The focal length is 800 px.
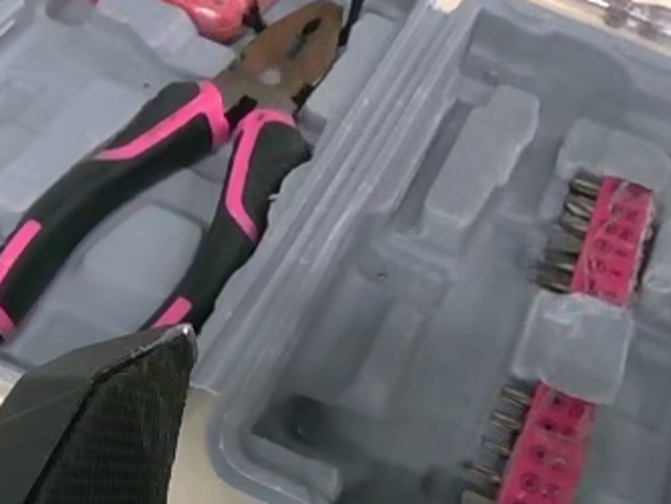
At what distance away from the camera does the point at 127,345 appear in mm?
89

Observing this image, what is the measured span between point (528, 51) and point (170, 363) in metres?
0.212

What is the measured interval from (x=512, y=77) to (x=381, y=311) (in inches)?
4.07

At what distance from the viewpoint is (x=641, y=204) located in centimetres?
23.2

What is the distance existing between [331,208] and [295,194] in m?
0.011

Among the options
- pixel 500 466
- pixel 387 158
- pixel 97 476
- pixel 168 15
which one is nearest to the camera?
pixel 97 476

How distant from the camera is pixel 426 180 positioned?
0.237 m

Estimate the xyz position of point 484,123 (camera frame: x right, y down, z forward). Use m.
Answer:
(0.047, -0.040, 0.248)

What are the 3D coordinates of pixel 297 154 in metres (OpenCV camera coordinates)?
(-0.011, -0.029, 0.234)

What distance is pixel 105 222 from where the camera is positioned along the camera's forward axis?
0.724 feet

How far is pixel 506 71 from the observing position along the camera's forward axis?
268mm

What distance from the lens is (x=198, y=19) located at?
26.2cm

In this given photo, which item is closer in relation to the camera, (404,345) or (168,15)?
(404,345)

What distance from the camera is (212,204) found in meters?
0.227

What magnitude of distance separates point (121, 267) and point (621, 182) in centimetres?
14.8

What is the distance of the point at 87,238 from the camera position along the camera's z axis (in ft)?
0.714

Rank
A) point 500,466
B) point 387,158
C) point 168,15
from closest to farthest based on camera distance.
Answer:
point 500,466, point 387,158, point 168,15

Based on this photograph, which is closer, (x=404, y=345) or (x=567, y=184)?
(x=404, y=345)

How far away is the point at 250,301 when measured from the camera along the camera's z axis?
20.4 cm

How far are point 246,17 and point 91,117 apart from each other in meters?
0.065

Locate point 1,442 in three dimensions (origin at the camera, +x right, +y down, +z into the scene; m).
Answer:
(-0.028, 0.016, 0.069)

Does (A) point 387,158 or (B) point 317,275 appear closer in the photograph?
(B) point 317,275

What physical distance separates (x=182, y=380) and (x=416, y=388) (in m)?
0.112
